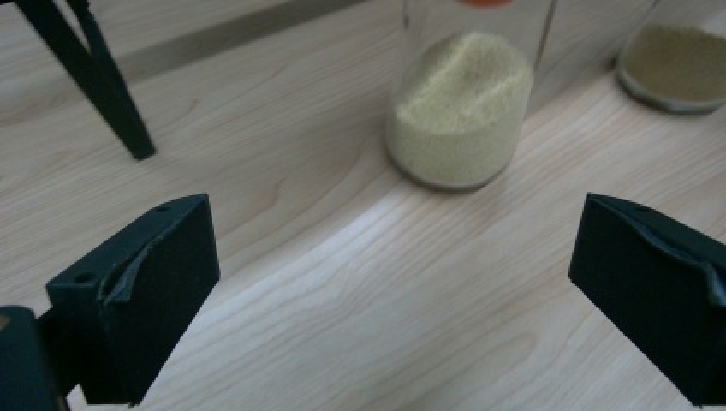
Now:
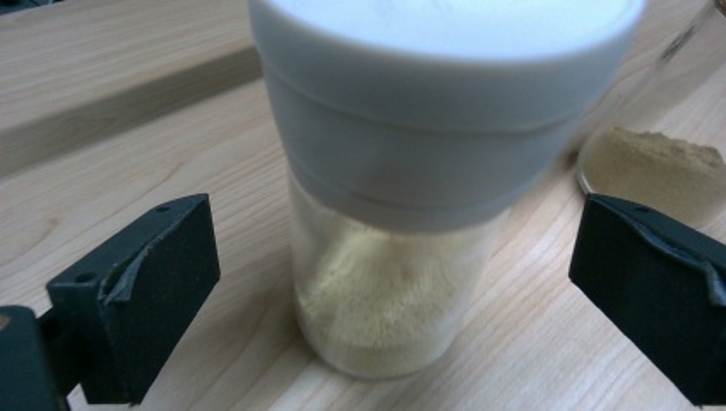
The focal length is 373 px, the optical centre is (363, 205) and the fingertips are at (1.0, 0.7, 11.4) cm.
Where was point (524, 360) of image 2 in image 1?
[565, 190]
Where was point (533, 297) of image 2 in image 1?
[574, 152]
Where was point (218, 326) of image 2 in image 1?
[323, 163]
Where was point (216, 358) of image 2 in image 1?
[325, 181]
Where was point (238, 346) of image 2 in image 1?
[342, 173]
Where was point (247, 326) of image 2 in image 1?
[347, 162]
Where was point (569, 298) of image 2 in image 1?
[604, 154]
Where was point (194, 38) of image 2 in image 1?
out of view
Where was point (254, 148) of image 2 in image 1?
[341, 55]
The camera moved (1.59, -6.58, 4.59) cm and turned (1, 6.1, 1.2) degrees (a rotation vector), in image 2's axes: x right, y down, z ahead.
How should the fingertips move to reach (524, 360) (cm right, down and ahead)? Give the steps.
In image 1: (565, 190)
Lens distortion: small
Without the rotation = (565, 190) rotated by (-1, -6.1, -1.2) degrees = (516, 193)
Parallax in y = 193 - 360 = -167 px
Pixels from centre = 193 - 205 = -12 px
Depth = (focal length * move down - pixels from centre * move ahead) / parallax = (373 * (-6.58) - (-12) * 4.59) / (-167) = (-2454.34 - (-55.08)) / (-167) = -2399.26 / (-167) = 14.4 cm
Right of the camera = (x - centre x) * depth / focal length = (524 - 363) * 14.4 / 373 = 6.2 cm
Down from the camera = (y - centre y) * depth / focal length = (360 - 205) * 14.4 / 373 = 6.0 cm
Offset = (right, down, depth) - fingertips = (6.2, 6.0, 14.4) - (1.0, 0.7, 11.4) = (5.2, 5.3, 3.0) cm
Between the fingers? no
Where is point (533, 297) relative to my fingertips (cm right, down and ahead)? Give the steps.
In image 1: (574, 152)
Lens distortion: small
Without the rotation = (574, 152) rotated by (-1, -6.1, -1.2) degrees = (523, 157)
Parallax in y = 157 - 297 = -140 px
Pixels from centre = 157 - 205 = -48 px
Depth = (focal length * move down - pixels from centre * move ahead) / parallax = (373 * (-6.58) - (-48) * 4.59) / (-140) = (-2454.34 - (-220.32)) / (-140) = -2234.02 / (-140) = 16.0 cm
Right of the camera = (x - centre x) * depth / focal length = (533 - 363) * 16.0 / 373 = 7.3 cm
Down from the camera = (y - centre y) * depth / focal length = (297 - 205) * 16.0 / 373 = 3.9 cm
Offset = (right, down, depth) - fingertips = (7.3, 3.9, 16.0) - (1.0, 0.7, 11.4) = (6.3, 3.2, 4.6) cm
Between the fingers? no
